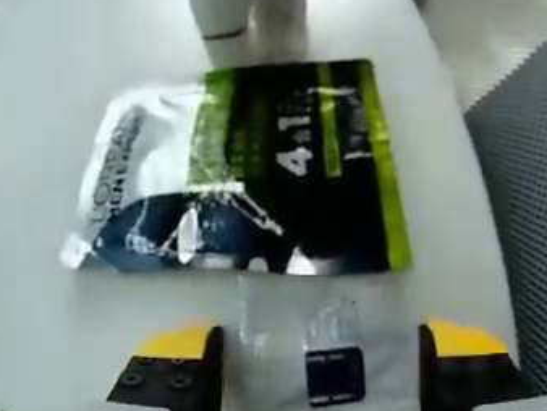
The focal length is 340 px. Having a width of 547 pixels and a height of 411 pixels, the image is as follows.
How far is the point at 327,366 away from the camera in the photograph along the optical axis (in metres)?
0.118

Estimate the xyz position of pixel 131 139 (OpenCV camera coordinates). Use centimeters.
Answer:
(-7.8, -3.4, 17.4)

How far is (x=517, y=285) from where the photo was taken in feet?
0.422

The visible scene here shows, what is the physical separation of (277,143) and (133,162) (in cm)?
7.6

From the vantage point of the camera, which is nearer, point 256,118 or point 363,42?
point 256,118

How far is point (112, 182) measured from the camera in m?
0.163

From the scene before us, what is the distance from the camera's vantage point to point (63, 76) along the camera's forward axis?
214 mm

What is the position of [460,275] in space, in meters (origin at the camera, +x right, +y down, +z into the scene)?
(0.077, 0.031, 0.126)

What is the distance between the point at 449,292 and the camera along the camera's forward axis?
124 mm

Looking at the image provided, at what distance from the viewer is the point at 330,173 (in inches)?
5.93

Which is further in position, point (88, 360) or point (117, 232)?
point (117, 232)

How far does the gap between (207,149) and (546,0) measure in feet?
7.450

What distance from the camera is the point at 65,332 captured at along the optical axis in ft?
0.435

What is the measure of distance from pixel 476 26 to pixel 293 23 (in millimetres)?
1592

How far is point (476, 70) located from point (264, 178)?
4.414ft

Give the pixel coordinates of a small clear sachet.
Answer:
(318, 355)

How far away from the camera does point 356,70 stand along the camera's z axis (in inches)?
6.85

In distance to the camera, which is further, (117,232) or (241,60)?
(241,60)
